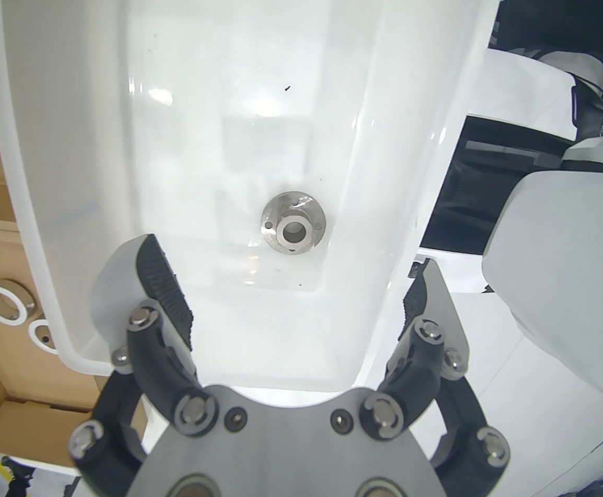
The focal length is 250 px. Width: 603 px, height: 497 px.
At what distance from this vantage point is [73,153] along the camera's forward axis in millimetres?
161

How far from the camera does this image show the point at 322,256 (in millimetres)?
244

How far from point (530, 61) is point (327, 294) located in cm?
67.4

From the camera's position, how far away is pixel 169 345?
75 millimetres

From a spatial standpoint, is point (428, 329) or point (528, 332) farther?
point (528, 332)

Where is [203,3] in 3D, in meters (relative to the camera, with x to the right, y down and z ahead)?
(-0.065, -0.164, 0.152)

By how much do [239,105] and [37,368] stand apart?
1.294 ft

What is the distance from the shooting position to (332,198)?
218 millimetres

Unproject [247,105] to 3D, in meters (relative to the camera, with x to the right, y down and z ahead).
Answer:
(-0.040, -0.106, 0.180)

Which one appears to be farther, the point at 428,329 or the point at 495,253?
the point at 495,253

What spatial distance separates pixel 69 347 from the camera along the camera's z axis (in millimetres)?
145

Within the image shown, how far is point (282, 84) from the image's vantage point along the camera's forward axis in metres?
0.18

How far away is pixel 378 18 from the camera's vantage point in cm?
16.6

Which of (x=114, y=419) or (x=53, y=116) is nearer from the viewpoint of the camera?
(x=114, y=419)

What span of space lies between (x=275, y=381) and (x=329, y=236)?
0.421 ft

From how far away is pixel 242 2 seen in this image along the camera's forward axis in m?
0.15

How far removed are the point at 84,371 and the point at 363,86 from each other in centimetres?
28.1

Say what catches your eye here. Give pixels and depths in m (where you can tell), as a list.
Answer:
- clear plastic tray (67, 174)
- single metal flange bushing (293, 226): 0.203 m
